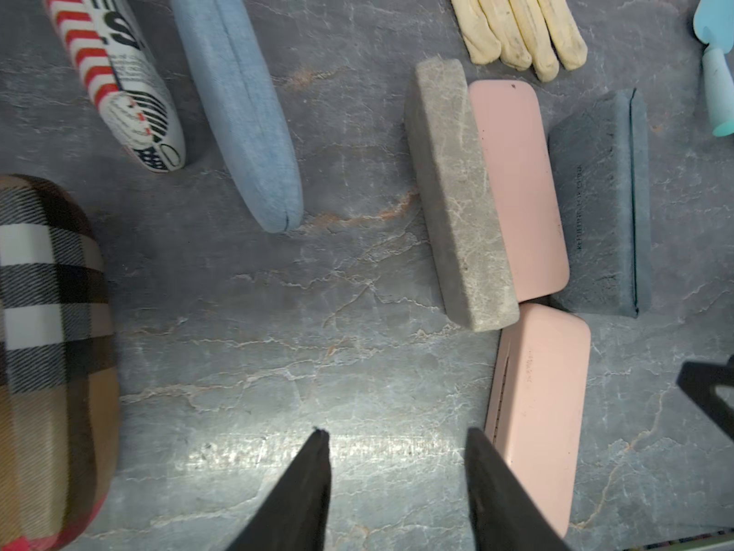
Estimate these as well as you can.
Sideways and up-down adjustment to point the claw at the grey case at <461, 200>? 1.7 inches right, then 1.6 inches up
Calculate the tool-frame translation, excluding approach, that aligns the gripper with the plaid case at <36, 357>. 5.7 inches left, then 0.0 inches up
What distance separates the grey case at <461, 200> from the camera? 7.3 inches
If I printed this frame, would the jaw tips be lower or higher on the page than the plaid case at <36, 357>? lower
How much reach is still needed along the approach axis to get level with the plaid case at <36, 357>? 1.4 inches
